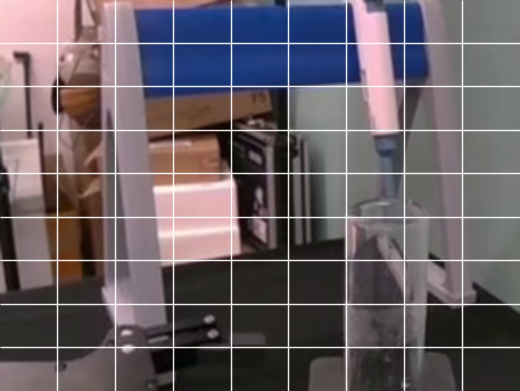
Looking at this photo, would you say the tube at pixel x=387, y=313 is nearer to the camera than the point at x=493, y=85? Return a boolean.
True
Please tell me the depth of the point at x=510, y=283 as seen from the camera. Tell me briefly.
Its depth is about 110.5 cm.
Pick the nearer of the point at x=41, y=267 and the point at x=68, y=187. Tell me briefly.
That would be the point at x=41, y=267.
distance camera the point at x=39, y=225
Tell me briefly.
I'd estimate 124.2 cm.
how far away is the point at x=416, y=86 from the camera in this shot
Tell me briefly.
It's 66.2 cm away.
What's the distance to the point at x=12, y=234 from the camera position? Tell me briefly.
Approximately 115.3 cm.
